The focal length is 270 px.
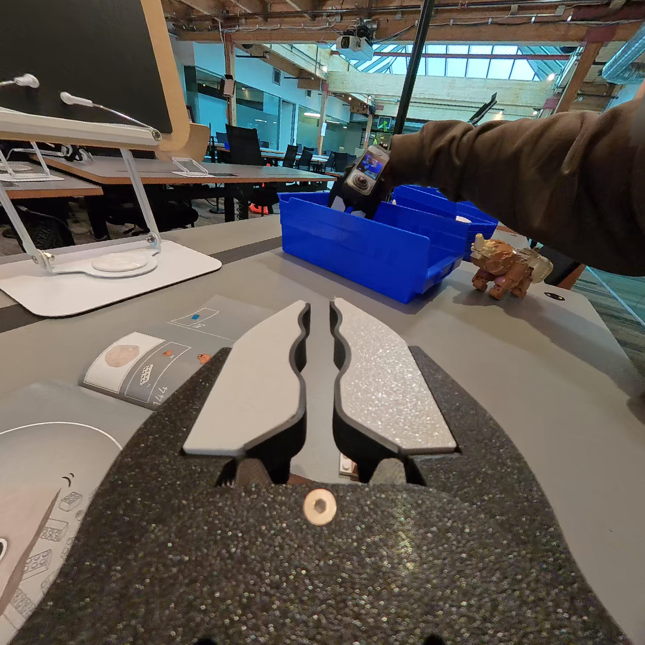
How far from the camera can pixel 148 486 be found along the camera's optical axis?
0.185ft

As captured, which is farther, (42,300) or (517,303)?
(517,303)

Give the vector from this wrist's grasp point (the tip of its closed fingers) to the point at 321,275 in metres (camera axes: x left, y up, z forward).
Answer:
(0.001, 0.070, 0.311)

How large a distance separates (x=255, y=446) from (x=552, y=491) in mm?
236

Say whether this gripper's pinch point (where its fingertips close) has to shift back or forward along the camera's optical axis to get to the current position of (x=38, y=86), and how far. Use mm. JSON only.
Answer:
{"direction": "forward", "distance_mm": 138}

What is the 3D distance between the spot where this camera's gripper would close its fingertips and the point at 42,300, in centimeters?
32.3

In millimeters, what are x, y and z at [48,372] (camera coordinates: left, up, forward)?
(216, -39, 213)

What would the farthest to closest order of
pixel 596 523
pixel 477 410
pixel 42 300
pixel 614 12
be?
1. pixel 614 12
2. pixel 42 300
3. pixel 596 523
4. pixel 477 410

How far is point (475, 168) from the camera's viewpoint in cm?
37.7

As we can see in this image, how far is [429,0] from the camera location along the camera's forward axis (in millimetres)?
1136

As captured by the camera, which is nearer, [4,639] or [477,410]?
[477,410]

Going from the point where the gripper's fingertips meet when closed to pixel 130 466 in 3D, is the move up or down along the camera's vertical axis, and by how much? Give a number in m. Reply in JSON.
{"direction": "down", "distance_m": 0.041}

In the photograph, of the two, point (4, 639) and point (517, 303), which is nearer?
point (4, 639)

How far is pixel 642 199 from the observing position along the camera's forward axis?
0.847 feet

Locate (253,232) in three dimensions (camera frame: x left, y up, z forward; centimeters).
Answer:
(15.3, 20.0, 60.4)

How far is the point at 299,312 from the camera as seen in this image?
11.4cm

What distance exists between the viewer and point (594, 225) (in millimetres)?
306

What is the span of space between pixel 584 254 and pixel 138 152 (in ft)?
8.493

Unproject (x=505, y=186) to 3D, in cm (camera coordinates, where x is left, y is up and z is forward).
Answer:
(-24.0, 17.8, 35.6)

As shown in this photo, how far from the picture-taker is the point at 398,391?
0.255ft

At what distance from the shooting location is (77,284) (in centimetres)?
32.0

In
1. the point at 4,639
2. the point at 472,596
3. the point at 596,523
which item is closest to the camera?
the point at 472,596

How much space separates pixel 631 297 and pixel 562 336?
4.050 m

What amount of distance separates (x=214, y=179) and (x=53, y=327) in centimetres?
181.3

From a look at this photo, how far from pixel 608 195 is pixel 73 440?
496 mm

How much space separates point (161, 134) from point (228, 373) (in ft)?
1.484

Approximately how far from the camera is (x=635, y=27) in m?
3.546
